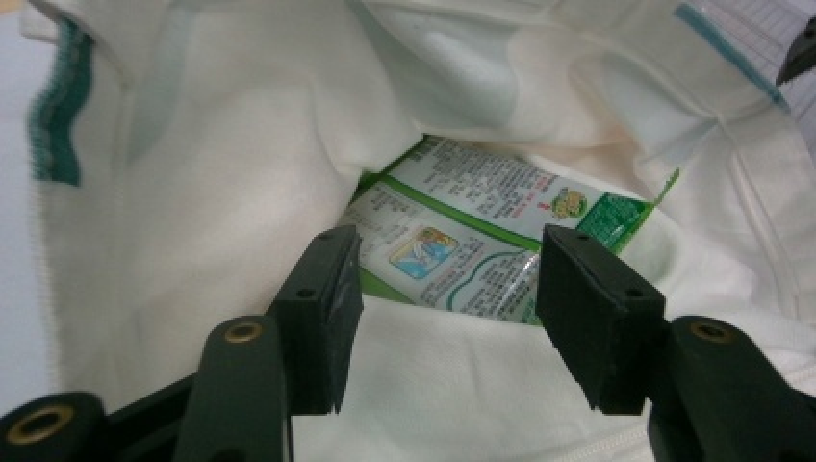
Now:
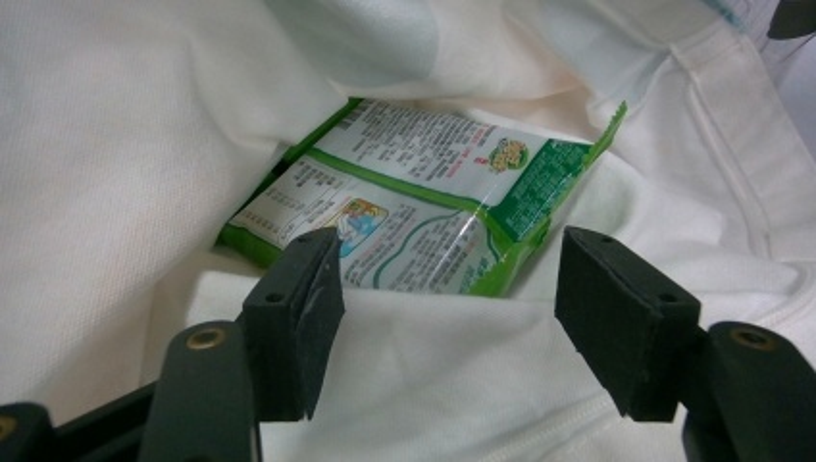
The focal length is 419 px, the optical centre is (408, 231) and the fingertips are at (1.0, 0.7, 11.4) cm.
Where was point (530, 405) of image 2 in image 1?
[577, 426]
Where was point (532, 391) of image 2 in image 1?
[580, 414]
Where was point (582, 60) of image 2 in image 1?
[636, 121]
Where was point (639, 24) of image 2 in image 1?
[692, 94]
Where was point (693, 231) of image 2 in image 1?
[727, 286]
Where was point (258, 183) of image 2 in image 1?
[345, 205]
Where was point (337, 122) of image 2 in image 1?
[409, 153]
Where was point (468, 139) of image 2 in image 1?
[532, 185]
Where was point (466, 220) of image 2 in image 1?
[530, 258]
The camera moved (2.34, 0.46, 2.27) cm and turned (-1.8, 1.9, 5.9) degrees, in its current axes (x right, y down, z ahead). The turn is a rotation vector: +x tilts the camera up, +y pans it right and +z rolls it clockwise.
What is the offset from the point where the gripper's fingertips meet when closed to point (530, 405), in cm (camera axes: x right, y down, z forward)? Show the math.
Match in image 1: (577, 426)
Lens distortion: small
With the camera's turn undone = (577, 426) rotated by (1.8, -1.9, -5.9) degrees = (577, 391)
Parallax in x = 577 − 530 = 47 px
Pixels from centre = 577 − 408 = 169 px
Depth = (focal length × move right − pixels from centre × move ahead) ÷ parallax = (419 × 2.34 − 169 × 2.27) ÷ 47 = (980.46 − 383.63) ÷ 47 = 596.83 ÷ 47 = 12.7 cm
Right of the camera = (x − centre x) × depth ÷ focal length = (530 − 408) × 12.7 ÷ 419 = 3.7 cm
Down from the camera = (y − centre y) × depth ÷ focal length = (405 − 231) × 12.7 ÷ 419 = 5.3 cm
Offset = (right, down, depth) − fingertips = (3.7, 5.3, 12.7) − (1.0, 0.7, 11.4) = (2.7, 4.6, 1.3) cm
Would the fingertips close on that exact spot? no
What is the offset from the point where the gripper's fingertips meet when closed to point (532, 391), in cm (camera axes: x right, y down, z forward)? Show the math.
Match in image 1: (580, 414)
Lens distortion: small
With the camera's turn undone = (580, 414) rotated by (1.8, -1.9, -5.9) degrees = (579, 379)
Parallax in x = 579 − 532 = 47 px
Pixels from centre = 579 − 408 = 171 px
Depth = (focal length × move right − pixels from centre × move ahead) ÷ parallax = (419 × 2.34 − 171 × 2.27) ÷ 47 = (980.46 − 388.17) ÷ 47 = 592.29 ÷ 47 = 12.6 cm
Right of the camera = (x − centre x) × depth ÷ focal length = (532 − 408) × 12.6 ÷ 419 = 3.7 cm
Down from the camera = (y − centre y) × depth ÷ focal length = (391 − 231) × 12.6 ÷ 419 = 4.8 cm
Offset = (right, down, depth) − fingertips = (3.7, 4.8, 12.6) − (1.0, 0.7, 11.4) = (2.7, 4.1, 1.2) cm
Would the fingertips close on that exact spot? no
